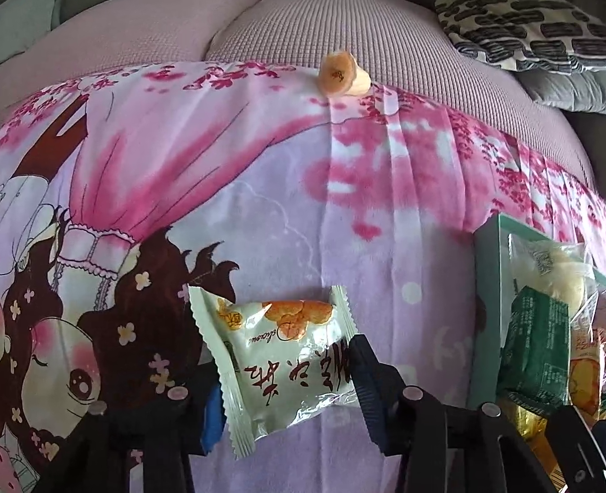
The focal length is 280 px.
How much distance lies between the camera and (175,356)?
123mm

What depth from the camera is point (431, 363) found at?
137mm

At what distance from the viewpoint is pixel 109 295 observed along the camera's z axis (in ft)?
0.424

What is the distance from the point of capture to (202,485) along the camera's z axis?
0.096m

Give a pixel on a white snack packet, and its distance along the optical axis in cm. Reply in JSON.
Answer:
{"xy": [289, 344], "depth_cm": 10.2}

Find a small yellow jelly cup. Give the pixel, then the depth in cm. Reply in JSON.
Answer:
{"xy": [343, 74], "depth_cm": 20.4}

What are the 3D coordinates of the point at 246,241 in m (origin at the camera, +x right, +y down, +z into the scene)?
(-0.032, -0.003, 0.153)

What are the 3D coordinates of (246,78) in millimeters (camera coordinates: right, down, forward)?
(-49, -154, 215)

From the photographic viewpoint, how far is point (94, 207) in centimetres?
14.7

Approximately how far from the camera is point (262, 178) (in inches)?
6.78

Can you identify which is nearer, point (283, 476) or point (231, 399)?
point (231, 399)

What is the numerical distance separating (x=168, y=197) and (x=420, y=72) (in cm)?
31.8

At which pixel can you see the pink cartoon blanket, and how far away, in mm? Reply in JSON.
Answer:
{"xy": [203, 164], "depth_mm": 172}

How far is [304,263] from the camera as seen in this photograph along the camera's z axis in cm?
15.2

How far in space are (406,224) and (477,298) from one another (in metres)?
0.070

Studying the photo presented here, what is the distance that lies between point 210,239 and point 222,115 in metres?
0.107

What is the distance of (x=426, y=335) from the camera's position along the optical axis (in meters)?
0.144

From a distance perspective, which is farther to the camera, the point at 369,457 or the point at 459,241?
the point at 459,241

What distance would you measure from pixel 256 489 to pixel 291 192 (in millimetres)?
173

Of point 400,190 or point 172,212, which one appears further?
point 400,190

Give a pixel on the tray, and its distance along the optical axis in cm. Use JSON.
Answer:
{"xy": [489, 276], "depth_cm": 14.5}
